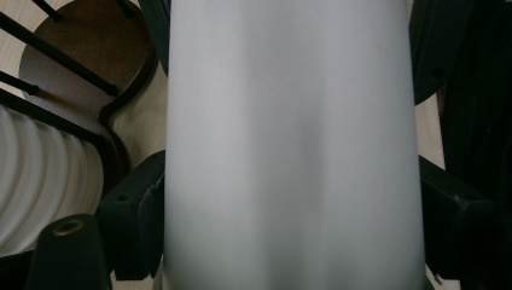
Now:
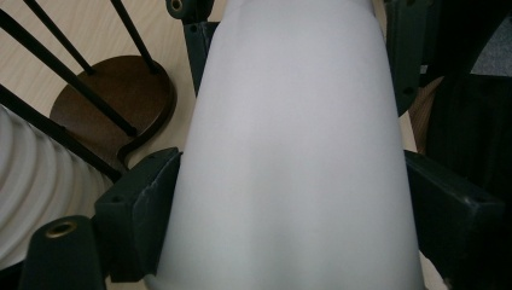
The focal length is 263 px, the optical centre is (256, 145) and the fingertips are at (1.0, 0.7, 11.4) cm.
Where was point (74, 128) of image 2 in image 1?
[48, 87]
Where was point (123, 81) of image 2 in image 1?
[96, 28]
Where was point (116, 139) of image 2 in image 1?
[95, 99]
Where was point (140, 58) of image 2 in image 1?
[112, 0]
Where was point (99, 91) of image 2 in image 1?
[70, 42]
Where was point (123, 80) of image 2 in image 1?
[96, 27]
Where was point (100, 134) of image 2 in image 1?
[78, 93]
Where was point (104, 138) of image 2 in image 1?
[82, 97]
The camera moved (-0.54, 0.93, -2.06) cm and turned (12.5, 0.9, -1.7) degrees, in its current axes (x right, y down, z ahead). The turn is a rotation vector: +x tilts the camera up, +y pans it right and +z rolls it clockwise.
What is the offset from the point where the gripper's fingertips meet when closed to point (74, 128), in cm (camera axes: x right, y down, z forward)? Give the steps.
Same point in image 1: (48, 87)
Lens distortion: small
With the camera's turn undone = (48, 87) rotated by (-12.5, -0.9, 1.7) degrees = (48, 139)
Parallax in x = 48 - 74 = -26 px
Pixels from centre = 48 - 256 = -208 px
Depth = (focal length * move right - pixels from centre * move ahead) / parallax = (263 * (-0.54) - (-208) * (-2.06)) / (-26) = (-142.02 - 428.48) / (-26) = -570.5 / (-26) = 21.9 cm
Right of the camera = (x - centre x) * depth / focal length = (74 - 256) * 21.9 / 263 = -15.2 cm
Down from the camera = (y - centre y) * depth / focal length = (128 - 145) * 21.9 / 263 = -1.4 cm
Offset = (right, down, depth) - fingertips = (-15.2, -1.4, 21.9) - (1.0, 0.7, 11.4) = (-16.2, -2.1, 10.5) cm
Would closing now pinch that exact spot? no
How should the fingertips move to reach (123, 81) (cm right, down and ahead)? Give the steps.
Same point in image 1: (96, 28)
Lens distortion: small
With the camera's turn undone = (96, 28) rotated by (-12.5, -0.9, 1.7) degrees = (104, 86)
Parallax in x = 104 - 123 = -19 px
Pixels from centre = 104 - 256 = -152 px
Depth = (focal length * move right - pixels from centre * move ahead) / parallax = (263 * (-0.54) - (-152) * (-2.06)) / (-19) = (-142.02 - 313.12) / (-19) = -455.14 / (-19) = 24.0 cm
Right of the camera = (x - centre x) * depth / focal length = (123 - 256) * 24.0 / 263 = -12.1 cm
Down from the camera = (y - centre y) * depth / focal length = (81 - 145) * 24.0 / 263 = -5.8 cm
Offset = (right, down, depth) - fingertips = (-12.1, -5.8, 24.0) - (1.0, 0.7, 11.4) = (-13.1, -6.5, 12.6) cm
Would closing now pinch that exact spot? no
